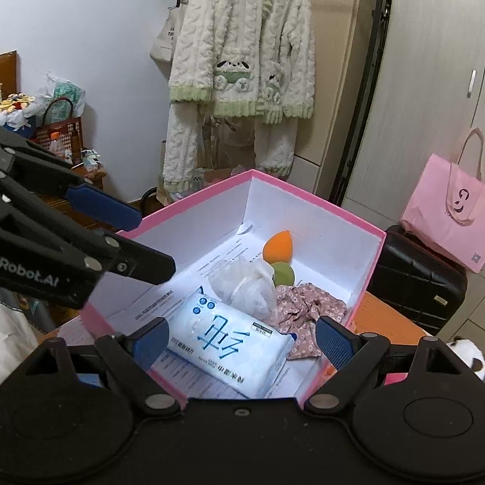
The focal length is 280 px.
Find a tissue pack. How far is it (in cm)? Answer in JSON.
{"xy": [231, 349], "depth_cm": 26.2}
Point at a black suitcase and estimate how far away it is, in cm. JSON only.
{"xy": [418, 284], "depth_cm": 72.3}
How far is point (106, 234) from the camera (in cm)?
11.4
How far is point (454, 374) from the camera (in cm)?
5.4
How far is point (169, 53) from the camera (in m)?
0.995
